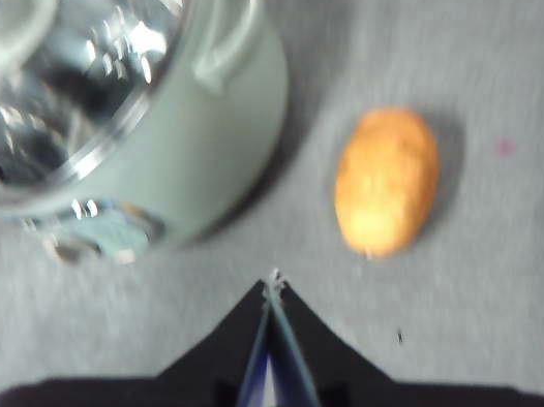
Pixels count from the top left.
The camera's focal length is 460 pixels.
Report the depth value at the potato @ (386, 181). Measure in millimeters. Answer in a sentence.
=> The potato @ (386, 181) appears at a camera distance of 260 mm.
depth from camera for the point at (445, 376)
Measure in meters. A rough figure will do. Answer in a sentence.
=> In camera coordinates, the point at (445, 376) has a depth of 0.26 m.
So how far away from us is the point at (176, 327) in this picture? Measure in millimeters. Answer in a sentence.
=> The point at (176, 327) sits 368 mm from the camera.
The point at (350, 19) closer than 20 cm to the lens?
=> No.
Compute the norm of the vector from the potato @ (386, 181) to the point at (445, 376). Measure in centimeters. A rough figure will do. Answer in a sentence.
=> From the potato @ (386, 181) to the point at (445, 376) it is 11 cm.
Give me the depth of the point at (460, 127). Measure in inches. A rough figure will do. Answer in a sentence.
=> In this image, the depth of the point at (460, 127) is roughly 12 in.
